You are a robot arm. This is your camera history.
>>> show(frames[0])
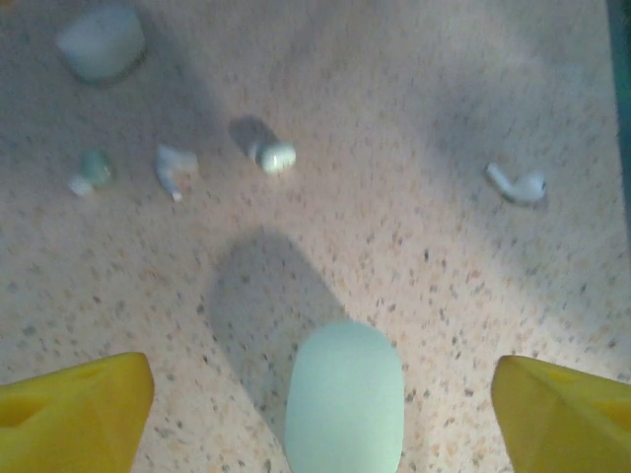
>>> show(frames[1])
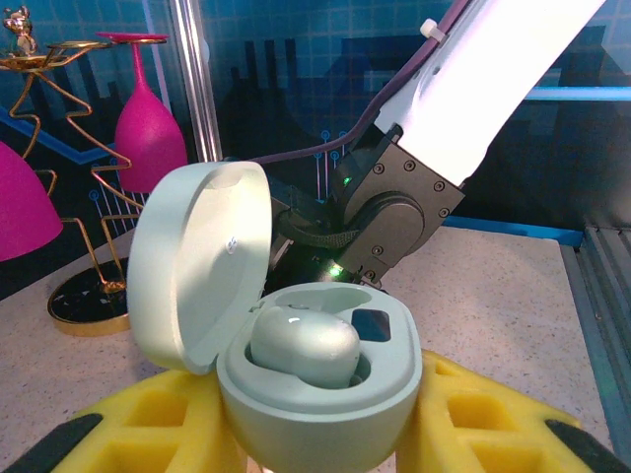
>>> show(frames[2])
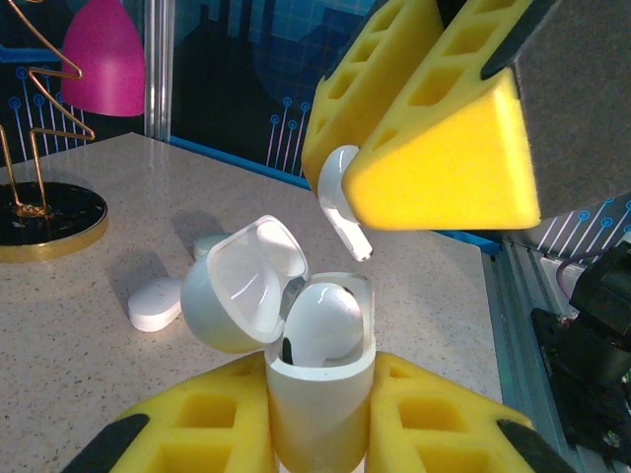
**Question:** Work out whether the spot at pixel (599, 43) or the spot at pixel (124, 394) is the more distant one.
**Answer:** The spot at pixel (124, 394).

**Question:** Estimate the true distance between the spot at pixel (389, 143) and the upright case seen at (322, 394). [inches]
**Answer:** 2.0 inches.

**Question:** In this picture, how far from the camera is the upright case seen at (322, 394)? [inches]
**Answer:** 2.5 inches.

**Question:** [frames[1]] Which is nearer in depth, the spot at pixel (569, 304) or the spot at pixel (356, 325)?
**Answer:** The spot at pixel (356, 325).

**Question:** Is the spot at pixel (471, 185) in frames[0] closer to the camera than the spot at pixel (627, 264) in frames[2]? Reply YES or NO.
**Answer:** YES.

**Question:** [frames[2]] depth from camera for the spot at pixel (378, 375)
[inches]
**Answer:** 3.0 inches.

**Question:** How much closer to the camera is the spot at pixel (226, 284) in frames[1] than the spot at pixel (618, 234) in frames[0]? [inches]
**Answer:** 4.1 inches.

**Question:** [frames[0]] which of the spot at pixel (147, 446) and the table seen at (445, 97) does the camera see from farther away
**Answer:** The table seen at (445, 97).

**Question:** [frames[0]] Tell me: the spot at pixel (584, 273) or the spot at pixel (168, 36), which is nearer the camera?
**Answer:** The spot at pixel (584, 273).

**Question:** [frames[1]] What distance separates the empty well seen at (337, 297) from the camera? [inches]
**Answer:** 3.8 inches.

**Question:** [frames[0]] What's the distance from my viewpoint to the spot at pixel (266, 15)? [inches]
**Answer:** 12.0 inches.

